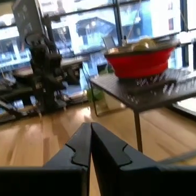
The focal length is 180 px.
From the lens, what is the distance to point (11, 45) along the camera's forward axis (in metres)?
3.259

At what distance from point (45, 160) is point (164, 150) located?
0.917 ft

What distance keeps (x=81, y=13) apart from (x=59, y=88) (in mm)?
3451

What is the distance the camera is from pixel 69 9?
3554mm

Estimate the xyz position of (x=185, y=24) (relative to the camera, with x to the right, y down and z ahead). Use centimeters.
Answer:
(193.0, -164.0, 420.4)

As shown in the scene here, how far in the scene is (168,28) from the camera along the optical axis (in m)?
4.105

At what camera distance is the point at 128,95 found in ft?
1.216

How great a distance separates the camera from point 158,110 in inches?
24.18

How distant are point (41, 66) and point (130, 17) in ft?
12.183

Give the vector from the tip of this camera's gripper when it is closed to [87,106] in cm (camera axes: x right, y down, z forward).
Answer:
(-4.2, 1.7, 64.7)

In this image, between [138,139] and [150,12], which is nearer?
[138,139]

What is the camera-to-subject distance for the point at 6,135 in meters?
0.596

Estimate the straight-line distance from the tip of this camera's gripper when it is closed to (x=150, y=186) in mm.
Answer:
70

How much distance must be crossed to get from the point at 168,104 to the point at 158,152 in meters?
0.148

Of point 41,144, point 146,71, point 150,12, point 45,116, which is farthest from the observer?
point 150,12

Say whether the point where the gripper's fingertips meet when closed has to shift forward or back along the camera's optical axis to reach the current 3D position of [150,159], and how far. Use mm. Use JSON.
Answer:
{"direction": "back", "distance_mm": 45}

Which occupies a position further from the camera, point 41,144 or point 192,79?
point 41,144

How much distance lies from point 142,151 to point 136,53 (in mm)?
214

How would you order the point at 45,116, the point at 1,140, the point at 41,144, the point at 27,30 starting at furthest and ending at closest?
1. the point at 27,30
2. the point at 45,116
3. the point at 1,140
4. the point at 41,144

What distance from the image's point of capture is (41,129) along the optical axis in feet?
1.975

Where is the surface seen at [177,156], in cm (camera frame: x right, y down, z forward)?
(16.1, 12.1, 38.6)

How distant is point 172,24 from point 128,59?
4271 millimetres

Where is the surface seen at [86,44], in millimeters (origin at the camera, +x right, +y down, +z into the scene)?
(-260, -1141, 3763)

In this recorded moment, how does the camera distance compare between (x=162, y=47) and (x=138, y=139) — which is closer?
(x=138, y=139)

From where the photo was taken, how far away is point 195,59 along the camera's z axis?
305.8cm

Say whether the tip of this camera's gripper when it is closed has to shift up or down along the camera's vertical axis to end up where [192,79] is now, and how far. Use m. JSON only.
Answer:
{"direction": "up", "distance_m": 0.058}

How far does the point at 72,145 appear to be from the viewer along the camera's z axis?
0.237 feet
